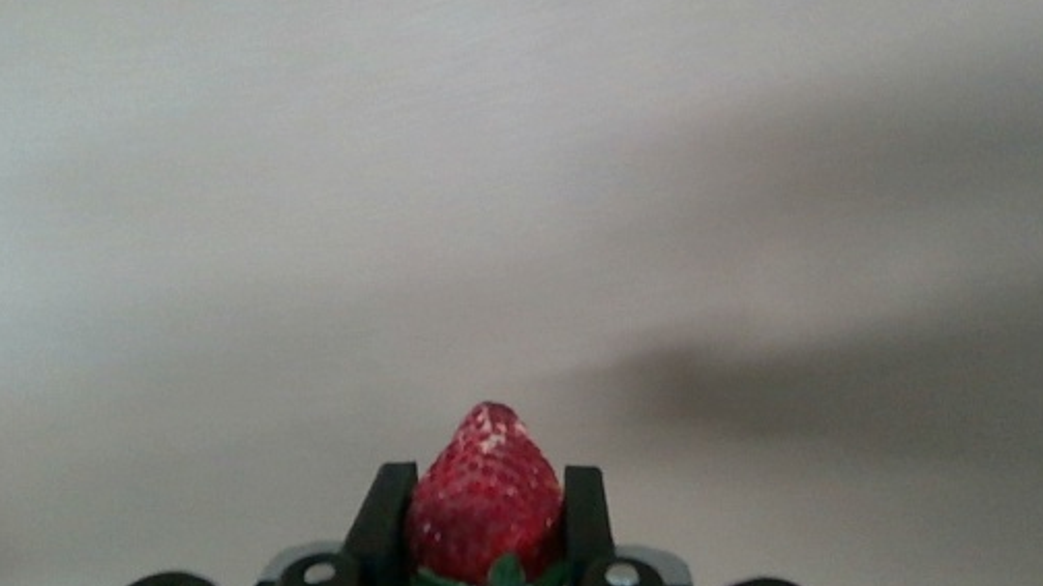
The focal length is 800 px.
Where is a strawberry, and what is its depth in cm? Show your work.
Pixel: (485, 508)
Edge pixels: (406, 517), (559, 513)
Size in pixels = √((559 - 406)² + (517 - 513)²) = 153 px
Physical size ≈ 2.7 cm
Depth = focal length × physical size / size in pixels = 800 × 2.7 / 153 = 14.1 cm
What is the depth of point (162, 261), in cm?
26.1
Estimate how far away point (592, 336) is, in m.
0.231
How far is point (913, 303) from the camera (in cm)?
20.8
